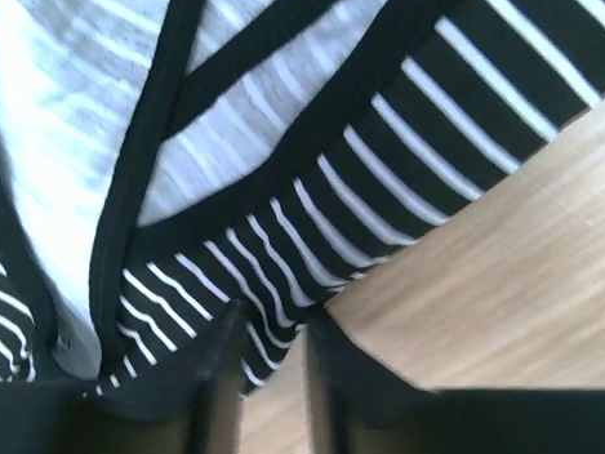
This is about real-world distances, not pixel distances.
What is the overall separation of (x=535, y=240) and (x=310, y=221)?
0.058 metres

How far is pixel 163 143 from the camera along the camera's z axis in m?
0.145

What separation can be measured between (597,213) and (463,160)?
40 mm

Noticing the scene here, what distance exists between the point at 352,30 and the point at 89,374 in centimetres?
14.2

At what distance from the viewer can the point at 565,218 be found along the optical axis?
0.419 feet

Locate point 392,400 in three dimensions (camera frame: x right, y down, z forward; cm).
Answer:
(1.4, 2.7, 7.7)

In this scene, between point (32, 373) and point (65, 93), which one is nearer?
point (65, 93)

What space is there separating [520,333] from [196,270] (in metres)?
0.095

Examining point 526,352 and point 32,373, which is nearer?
point 526,352

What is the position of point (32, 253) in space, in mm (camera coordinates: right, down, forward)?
(-92, 9, 168)

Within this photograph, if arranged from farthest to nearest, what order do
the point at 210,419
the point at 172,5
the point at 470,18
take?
the point at 172,5
the point at 470,18
the point at 210,419

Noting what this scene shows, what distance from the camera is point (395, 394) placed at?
8.1 cm

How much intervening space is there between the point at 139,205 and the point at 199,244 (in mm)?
22

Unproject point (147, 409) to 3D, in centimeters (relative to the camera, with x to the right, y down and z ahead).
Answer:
(-2.2, 2.6, 6.9)

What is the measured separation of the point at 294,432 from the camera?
16.6 cm

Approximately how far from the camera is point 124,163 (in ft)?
0.490

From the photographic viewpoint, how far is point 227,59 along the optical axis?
13.2cm

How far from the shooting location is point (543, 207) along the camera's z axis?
128 mm

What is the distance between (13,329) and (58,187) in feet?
0.206

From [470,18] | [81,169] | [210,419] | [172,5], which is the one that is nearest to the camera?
[210,419]

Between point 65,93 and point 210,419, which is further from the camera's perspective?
point 65,93

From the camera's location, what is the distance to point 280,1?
12.3cm

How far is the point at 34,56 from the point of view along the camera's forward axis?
0.480 feet
